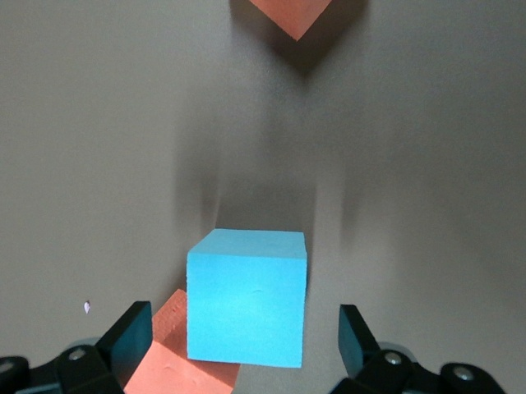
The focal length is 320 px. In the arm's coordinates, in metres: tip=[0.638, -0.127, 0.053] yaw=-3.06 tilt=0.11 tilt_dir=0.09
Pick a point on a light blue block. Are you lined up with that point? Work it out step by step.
Light blue block: at (246, 308)
Where the gripper would land: (245, 320)
Error right in the image ≈ 0.000 m
Error up in the image ≈ 0.006 m
Image right, in the arm's axes = (cos(yaw), sin(yaw)) = (cos(-3.06), sin(-3.06)) = (-0.997, -0.082)
Image up, in the arm's axes = (-sin(yaw), cos(yaw)) = (0.082, -0.997)
Move = error right × image right + error up × image up = 0.000 × (-0.997, -0.082) + 0.006 × (0.082, -0.997) = (0.000, -0.006) m
Goal = tip + move = (0.638, -0.127) + (0.000, -0.006) = (0.638, -0.133) m
Length of the move = √(0.000² + (-0.006)²) = 0.006 m
Lined up (within 0.02 m)? 0.006 < 0.02, so yes
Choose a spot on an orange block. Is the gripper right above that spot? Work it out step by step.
Orange block: at (177, 362)
Where the gripper would land: (245, 320)
Error right in the image ≈ -0.039 m
Error up in the image ≈ -0.026 m
Image right, in the arm's axes = (cos(yaw), sin(yaw)) = (cos(-3.06), sin(-3.06)) = (-0.997, -0.082)
Image up, in the arm's axes = (-sin(yaw), cos(yaw)) = (0.082, -0.997)
Move = error right × image right + error up × image up = -0.039 × (-0.997, -0.082) + (-0.026) × (0.082, -0.997) = (0.037, 0.029) m
Goal = tip + move = (0.638, -0.127) + (0.037, 0.029) = (0.675, -0.098) m
Length of the move = √(0.037² + 0.029²) = 0.047 m
Lined up (within 0.02 m)? 0.047 ≥ 0.02, so no
